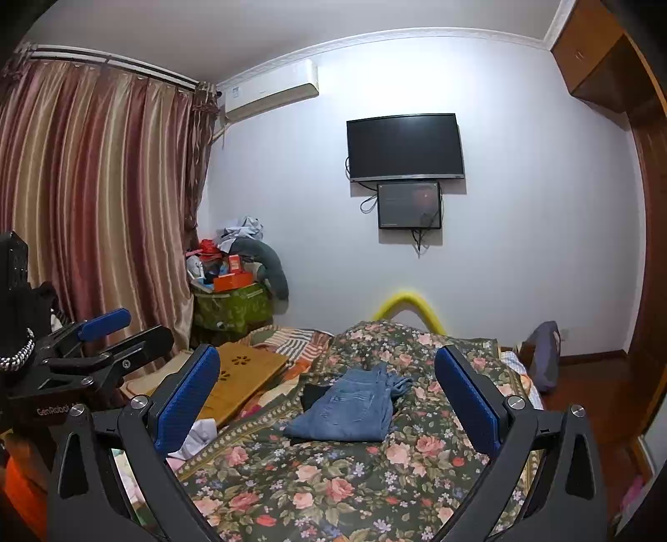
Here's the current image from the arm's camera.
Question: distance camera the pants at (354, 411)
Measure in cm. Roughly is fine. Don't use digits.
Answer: Fifty-four centimetres.

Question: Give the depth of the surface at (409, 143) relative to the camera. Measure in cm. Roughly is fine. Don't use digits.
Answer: One hundred forty-one centimetres.

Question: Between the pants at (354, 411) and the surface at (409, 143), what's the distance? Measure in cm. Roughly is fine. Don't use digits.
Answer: One hundred fifty-two centimetres.

